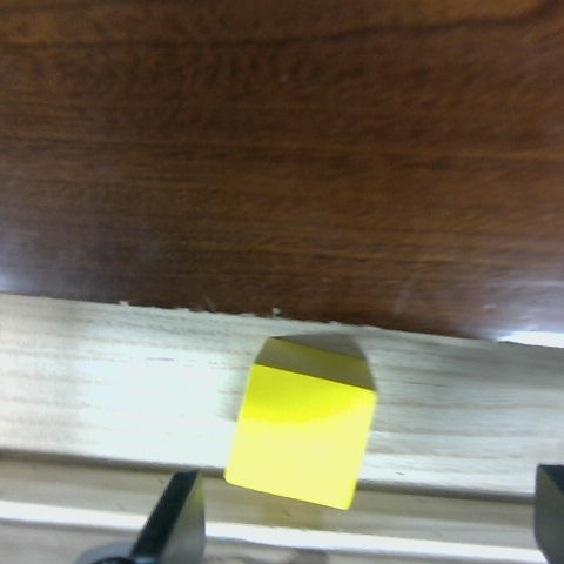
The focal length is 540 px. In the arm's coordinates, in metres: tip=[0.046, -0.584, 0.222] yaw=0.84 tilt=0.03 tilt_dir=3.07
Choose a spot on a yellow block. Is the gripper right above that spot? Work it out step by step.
Yellow block: pixel (308, 410)
Where the gripper would land: (356, 419)
Offset right in the picture ~ -0.018 m
Offset up in the picture ~ 0.004 m
Picture right, in the arm's axes = (cos(yaw), sin(yaw)) = (cos(0.84), sin(0.84)) = (0.667, 0.745)
Picture up, in the arm's axes = (-sin(yaw), cos(yaw)) = (-0.745, 0.667)
Move = offset right * picture right + offset up * picture up = -0.018 * (0.667, 0.745) + 0.004 * (-0.745, 0.667) = (-0.015, -0.011) m
New position = tip + move = (0.046, -0.584) + (-0.015, -0.011) = (0.031, -0.595) m
Distance to move = sqrt((-0.015)**2 + (-0.011)**2) = 0.019 m
Lined up (within 0.02 m)? 0.019 < 0.02, so yes
